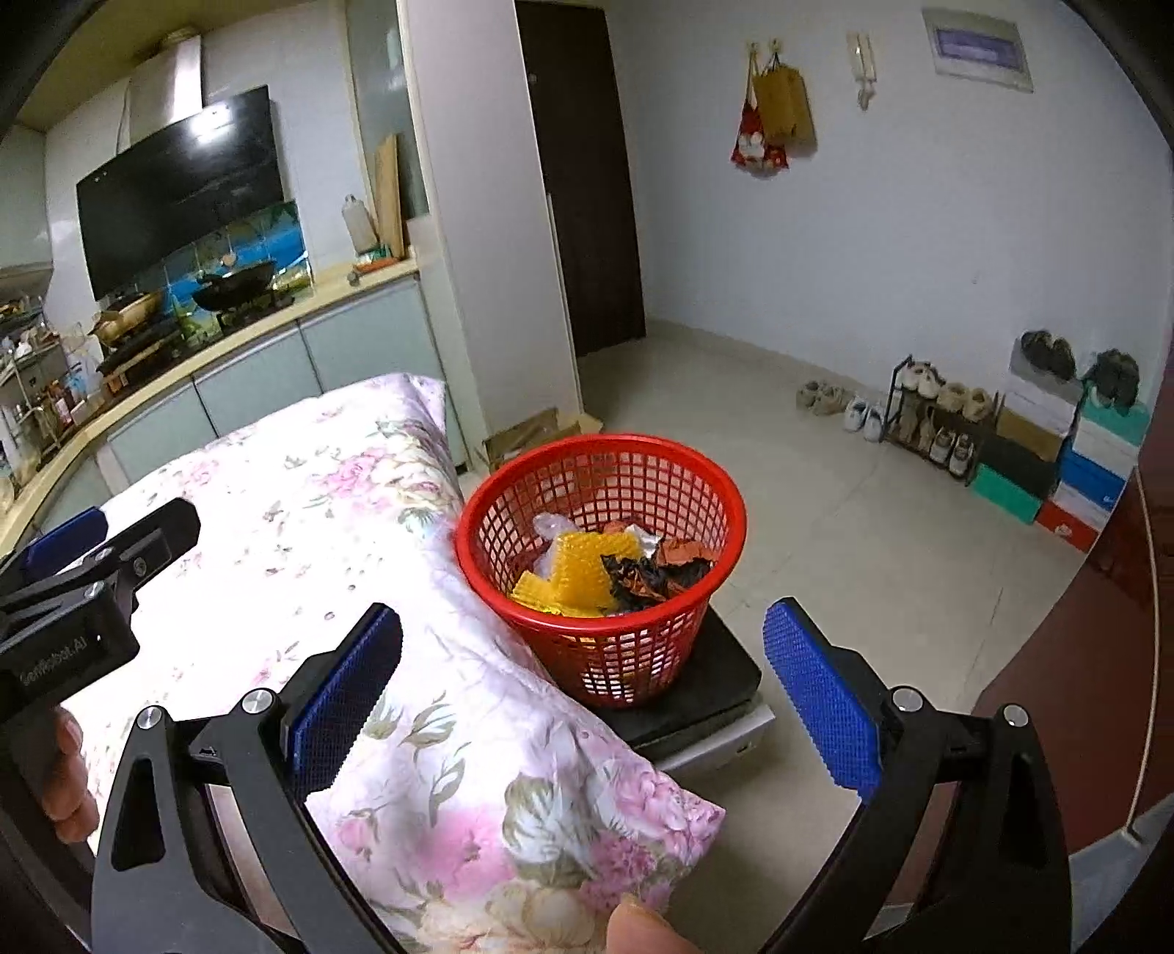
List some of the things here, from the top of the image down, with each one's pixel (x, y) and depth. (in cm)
- wooden cutting board: [389, 222], 111.3 cm
- black wok: [219, 293], 93.7 cm
- shoe: [910, 378], 124.2 cm
- shoe: [930, 385], 119.0 cm
- shoe: [807, 394], 164.6 cm
- shoe: [953, 397], 111.0 cm
- shoe: [830, 400], 159.2 cm
- shoe: [855, 415], 147.7 cm
- shoe: [873, 428], 142.5 cm
- shoe: [941, 449], 120.9 cm
- shoe: [959, 463], 114.9 cm
- red plastic basket: [667, 487], 39.5 cm
- floral tablecloth: [478, 806], 15.2 cm

